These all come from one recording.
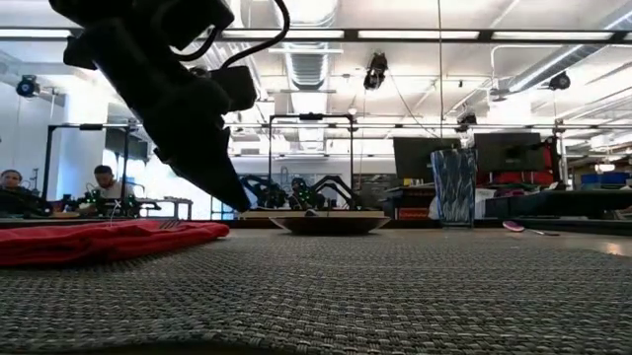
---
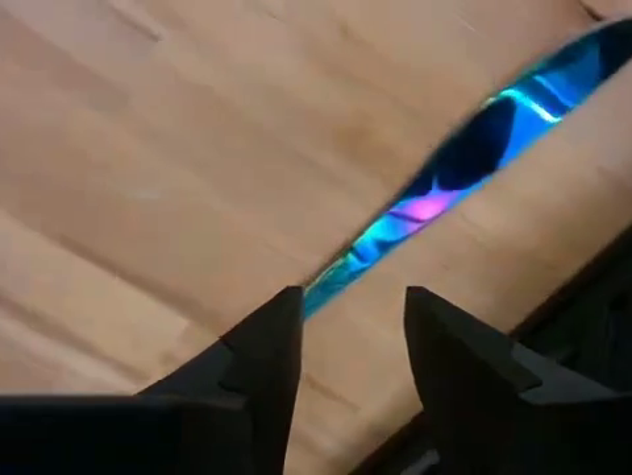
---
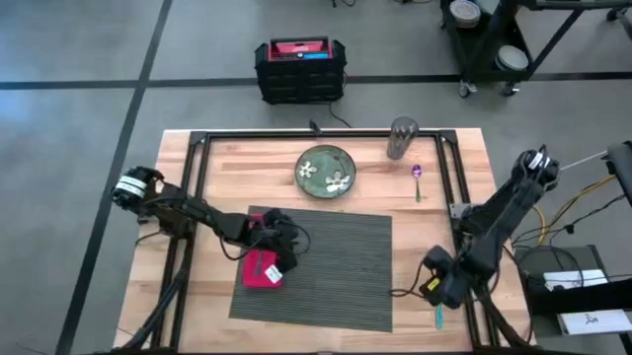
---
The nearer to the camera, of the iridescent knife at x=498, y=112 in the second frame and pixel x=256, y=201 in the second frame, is the iridescent knife at x=498, y=112 in the second frame.
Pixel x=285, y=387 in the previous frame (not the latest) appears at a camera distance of 8.2 centimeters.
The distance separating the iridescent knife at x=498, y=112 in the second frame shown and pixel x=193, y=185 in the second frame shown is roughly 10.9 centimeters.
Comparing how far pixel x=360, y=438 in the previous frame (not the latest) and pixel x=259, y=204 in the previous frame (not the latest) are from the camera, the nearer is pixel x=259, y=204 in the previous frame (not the latest).
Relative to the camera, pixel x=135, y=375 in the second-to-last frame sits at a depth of 20.3 centimeters.
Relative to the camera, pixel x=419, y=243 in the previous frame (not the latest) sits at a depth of 16.2 centimeters.
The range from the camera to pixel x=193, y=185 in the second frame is 15.9 centimeters.
